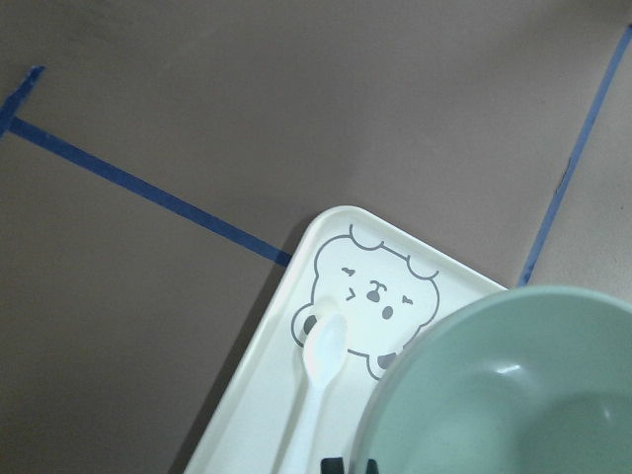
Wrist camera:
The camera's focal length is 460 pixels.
Of point (x=414, y=365) and point (x=186, y=355), which one is farther from the camera? Answer in a sentence.

Comparing point (x=186, y=355) with point (x=414, y=365), the object at greater depth is point (x=186, y=355).

Give me the range from the camera to point (x=386, y=202). Answer in centimetres. Roughly is fine. Answer in a sentence.

Measured from the camera, point (x=386, y=202) is 36 centimeters away.

What is the distance between the camera and point (x=438, y=32) in centimetres? Roughly is fine. Answer in a sentence.

The distance between the lens and point (x=438, y=32) is 37 centimeters.

Tell me the distance from the camera to point (x=265, y=169). Answer in centimetres. Roughly is fine. Answer in a sentence.

The depth at point (x=265, y=169) is 33 centimeters.

How far does point (x=49, y=286) lie from the point of view of this shot in centimetres? Roughly is fine. Answer in a sentence.

From the lens, point (x=49, y=286) is about 29 centimeters away.

